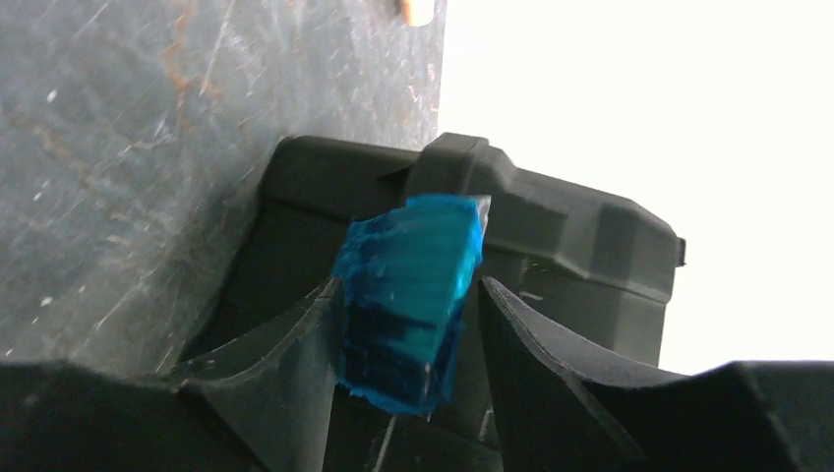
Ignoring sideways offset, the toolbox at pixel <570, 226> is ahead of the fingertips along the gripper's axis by 35 mm.
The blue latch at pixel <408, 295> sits 22 mm from the gripper's fingertips.
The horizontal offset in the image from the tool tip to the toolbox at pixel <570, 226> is 66 mm right.
